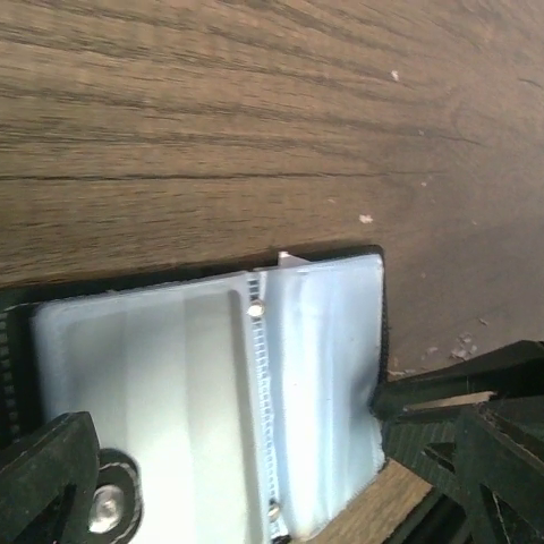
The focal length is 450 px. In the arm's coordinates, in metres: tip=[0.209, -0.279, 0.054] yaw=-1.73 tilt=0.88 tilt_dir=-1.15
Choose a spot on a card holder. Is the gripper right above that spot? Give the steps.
Card holder: at (231, 382)
Going straight down, the gripper lands at: (180, 404)
Offset right in the image ≈ 0.019 m
Offset up in the image ≈ 0.003 m
Image right, in the arm's axes = (cos(yaw), sin(yaw)) = (cos(-1.73), sin(-1.73)) = (-0.159, -0.987)
Image up, in the arm's axes = (-sin(yaw), cos(yaw)) = (0.987, -0.159)
Move = offset right × image right + offset up × image up = 0.019 × (-0.159, -0.987) + 0.003 × (0.987, -0.159) = (0.000, -0.019) m
Goal = tip + move = (0.209, -0.279) + (0.000, -0.019) = (0.209, -0.298) m
Length of the move = √(0.000² + (-0.019)²) = 0.019 m
Lined up (within 0.02 m)? 0.019 < 0.02, so yes
